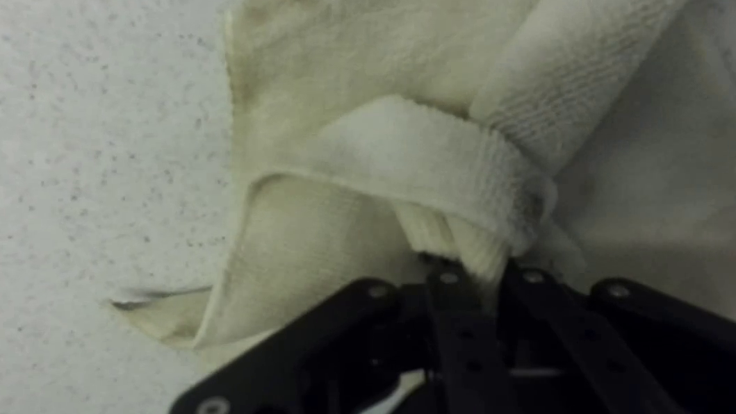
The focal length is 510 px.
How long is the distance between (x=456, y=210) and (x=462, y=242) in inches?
0.42

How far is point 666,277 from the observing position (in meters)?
0.187

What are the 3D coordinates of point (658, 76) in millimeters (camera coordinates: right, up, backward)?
(89, 40, -156)

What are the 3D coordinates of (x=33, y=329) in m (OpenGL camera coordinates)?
(-0.145, -0.053, -0.221)

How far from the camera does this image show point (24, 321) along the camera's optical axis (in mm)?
219

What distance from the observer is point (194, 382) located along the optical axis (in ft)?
0.764

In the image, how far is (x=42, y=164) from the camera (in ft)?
0.589

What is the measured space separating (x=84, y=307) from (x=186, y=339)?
0.159 ft

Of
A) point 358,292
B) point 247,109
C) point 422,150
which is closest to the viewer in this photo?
point 358,292

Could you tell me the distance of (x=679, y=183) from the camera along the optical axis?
172 mm

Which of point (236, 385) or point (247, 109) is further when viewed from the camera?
point (247, 109)

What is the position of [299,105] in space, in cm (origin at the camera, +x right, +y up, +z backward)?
(-2.2, 3.2, -16.1)

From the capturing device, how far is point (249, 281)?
177 millimetres

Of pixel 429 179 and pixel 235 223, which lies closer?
pixel 429 179

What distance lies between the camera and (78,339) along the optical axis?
8.79 inches

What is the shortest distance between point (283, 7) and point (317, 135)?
0.039 metres

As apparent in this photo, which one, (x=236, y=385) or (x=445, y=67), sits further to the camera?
(x=445, y=67)

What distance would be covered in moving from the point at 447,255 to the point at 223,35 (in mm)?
93

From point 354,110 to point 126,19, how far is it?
0.074 metres

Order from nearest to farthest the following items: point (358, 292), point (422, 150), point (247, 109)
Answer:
point (358, 292)
point (422, 150)
point (247, 109)

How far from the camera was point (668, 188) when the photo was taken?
6.81 inches

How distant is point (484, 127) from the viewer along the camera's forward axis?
143 millimetres

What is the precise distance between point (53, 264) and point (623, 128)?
0.707 feet
